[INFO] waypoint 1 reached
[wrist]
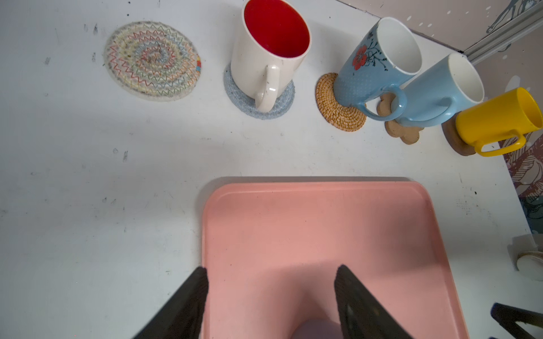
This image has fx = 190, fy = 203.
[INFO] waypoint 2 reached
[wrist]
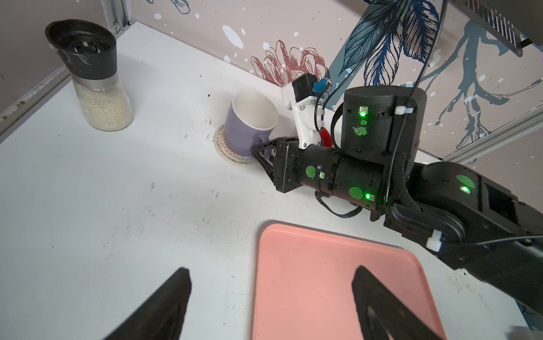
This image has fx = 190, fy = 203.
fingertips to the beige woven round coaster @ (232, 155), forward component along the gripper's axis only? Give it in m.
Around 0.280 meters

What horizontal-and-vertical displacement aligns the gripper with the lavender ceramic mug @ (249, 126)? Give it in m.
Left by 0.033 meters, up by 0.002 meters

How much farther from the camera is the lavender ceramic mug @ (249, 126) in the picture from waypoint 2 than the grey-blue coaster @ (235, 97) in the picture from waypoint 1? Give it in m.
0.048 meters

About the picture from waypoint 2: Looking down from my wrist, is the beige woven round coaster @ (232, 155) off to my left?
Yes

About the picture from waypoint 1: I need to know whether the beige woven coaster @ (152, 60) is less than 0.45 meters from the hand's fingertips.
Yes

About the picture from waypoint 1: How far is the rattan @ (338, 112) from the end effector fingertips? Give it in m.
Around 0.291 meters

